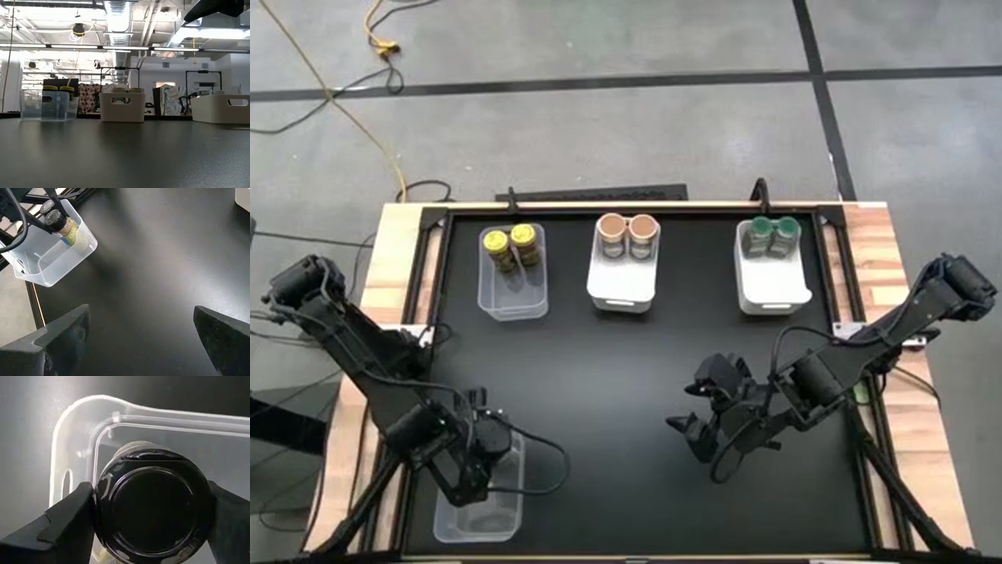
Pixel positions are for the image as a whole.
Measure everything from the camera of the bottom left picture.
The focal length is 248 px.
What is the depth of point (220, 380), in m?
0.200
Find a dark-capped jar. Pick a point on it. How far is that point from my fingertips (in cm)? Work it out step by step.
Where the fingertips would meet: at (147, 495), depth ≈ 11.0 cm
Dark-capped jar: at (152, 510), depth ≈ 9.1 cm
Forward = object depth − fingertip depth = 9.1 − 11.0 = -1.9 cm
Right of the fingertips ≈ 0.0 cm
Down from the fingertips ≈ 0.2 cm
Distance = √(forward² + right² + down²) = √((-1.9)² + 0.0² + 0.2²) = 1.9 cm
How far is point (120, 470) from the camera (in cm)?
9.3
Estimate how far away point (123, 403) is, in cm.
20.2
